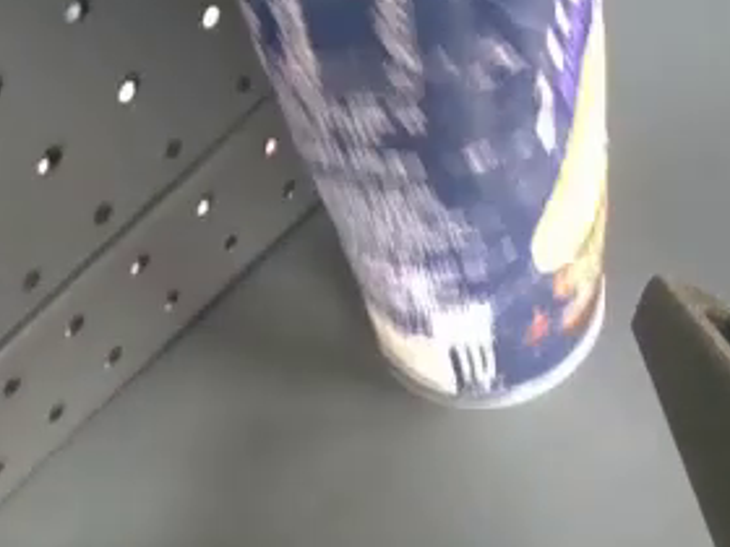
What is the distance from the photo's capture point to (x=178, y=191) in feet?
0.78

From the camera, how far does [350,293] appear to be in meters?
0.27

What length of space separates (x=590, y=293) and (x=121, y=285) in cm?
12.8

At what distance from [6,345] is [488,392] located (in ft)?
0.43

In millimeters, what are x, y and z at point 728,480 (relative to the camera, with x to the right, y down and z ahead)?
(43, 25, 107)

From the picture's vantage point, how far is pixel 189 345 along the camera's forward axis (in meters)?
0.27

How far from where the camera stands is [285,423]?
25.1cm

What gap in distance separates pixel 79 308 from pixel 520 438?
12.7 centimetres

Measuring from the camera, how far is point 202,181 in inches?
9.48

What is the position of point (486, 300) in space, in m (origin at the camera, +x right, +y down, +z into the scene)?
(0.028, 0.007, 0.206)

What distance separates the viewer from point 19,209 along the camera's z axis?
199 mm

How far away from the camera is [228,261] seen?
27.1 centimetres

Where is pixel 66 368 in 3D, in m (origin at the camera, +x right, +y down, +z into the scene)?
(-0.089, 0.028, 0.243)

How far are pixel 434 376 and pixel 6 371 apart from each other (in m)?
0.12

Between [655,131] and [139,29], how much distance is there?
0.16 meters

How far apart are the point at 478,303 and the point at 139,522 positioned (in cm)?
12.1

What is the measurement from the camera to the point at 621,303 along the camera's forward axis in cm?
24.8

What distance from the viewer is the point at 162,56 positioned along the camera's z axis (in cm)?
20.6
